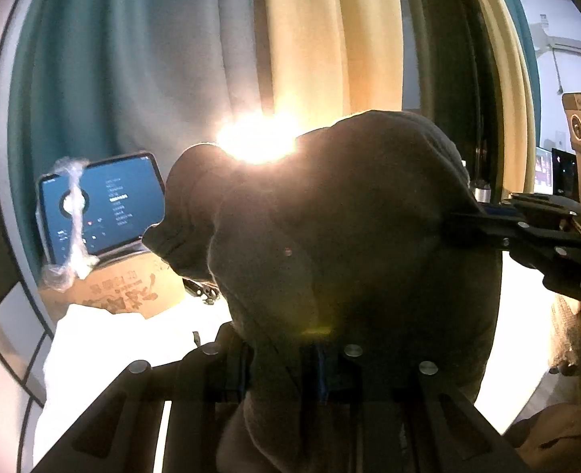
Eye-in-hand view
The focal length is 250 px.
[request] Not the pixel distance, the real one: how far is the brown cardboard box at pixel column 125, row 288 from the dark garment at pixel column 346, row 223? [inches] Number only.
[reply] 14.5
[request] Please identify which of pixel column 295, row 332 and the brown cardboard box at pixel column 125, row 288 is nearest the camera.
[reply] pixel column 295, row 332
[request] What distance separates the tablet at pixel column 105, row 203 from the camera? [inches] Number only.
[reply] 12.3
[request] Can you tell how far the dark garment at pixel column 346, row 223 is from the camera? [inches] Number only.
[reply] 3.9
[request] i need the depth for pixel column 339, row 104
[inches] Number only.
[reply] 19.0
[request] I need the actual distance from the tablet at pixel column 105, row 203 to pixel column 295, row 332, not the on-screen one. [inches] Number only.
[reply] 15.2
